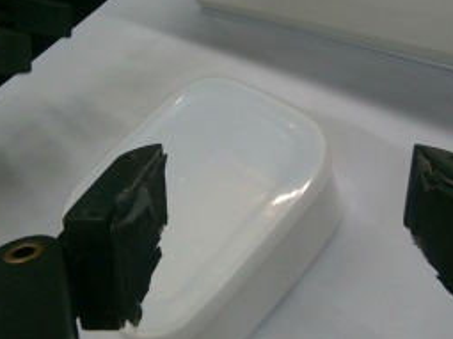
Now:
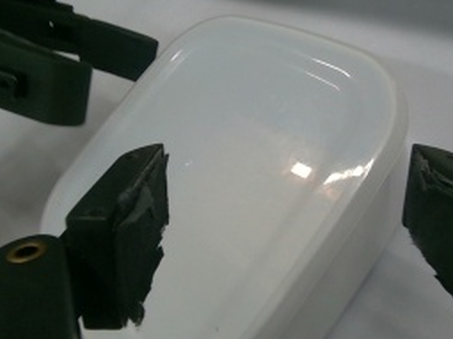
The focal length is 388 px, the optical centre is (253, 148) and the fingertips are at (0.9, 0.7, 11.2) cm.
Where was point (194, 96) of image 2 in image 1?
[190, 133]
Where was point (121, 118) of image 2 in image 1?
[131, 142]
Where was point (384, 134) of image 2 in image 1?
[314, 170]
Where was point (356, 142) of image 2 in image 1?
[296, 175]
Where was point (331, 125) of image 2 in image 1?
[282, 162]
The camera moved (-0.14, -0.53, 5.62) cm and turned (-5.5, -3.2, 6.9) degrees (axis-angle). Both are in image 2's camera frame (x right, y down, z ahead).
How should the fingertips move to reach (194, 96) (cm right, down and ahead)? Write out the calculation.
In image 1: (190, 133)
Lens distortion: small
Corrected for the turn = (190, 133) rotated by (5.5, 3.2, -6.9) degrees = (208, 102)
Shift in x = 208 - 194 = 14 px
Pixels from centre = 208 - 253 = -45 px
Depth = (focal length · move right - pixels from centre · move ahead) / shift = (388 · (-0.14) - (-45) · 5.62) / 14 = (-54.32 - (-252.9)) / 14 = 198.58 / 14 = 14.2 cm
Right of the camera = (x - centre x) · depth / focal length = (194 - 253) · 14.2 / 388 = -2.2 cm
Down from the camera = (y - centre y) · depth / focal length = (96 - 148) · 14.2 / 388 = -1.9 cm
Offset = (right, down, depth) - fingertips = (-2.2, -1.9, 14.2) - (0.9, 0.7, 11.2) = (-3.1, -2.6, 3.0) cm
If I closed now, would that point be between the fingertips? no
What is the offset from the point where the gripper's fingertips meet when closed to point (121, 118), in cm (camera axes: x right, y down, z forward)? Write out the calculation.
In image 1: (131, 142)
Lens distortion: small
Corrected for the turn = (131, 142) rotated by (5.5, 3.2, -6.9) degrees = (152, 118)
Shift in x = 152 - 121 = 31 px
Pixels from centre = 152 - 253 = -101 px
Depth = (focal length · move right - pixels from centre · move ahead) / shift = (388 · (-0.14) - (-101) · 5.62) / 31 = (-54.32 - (-567.62)) / 31 = 513.3 / 31 = 16.6 cm
Right of the camera = (x - centre x) · depth / focal length = (121 - 253) · 16.6 / 388 = -5.6 cm
Down from the camera = (y - centre y) · depth / focal length = (118 - 148) · 16.6 / 388 = -1.3 cm
Offset = (right, down, depth) - fingertips = (-5.6, -1.3, 16.6) - (0.9, 0.7, 11.2) = (-6.5, -2.0, 5.4) cm
If I closed now, would that point be between the fingertips? no
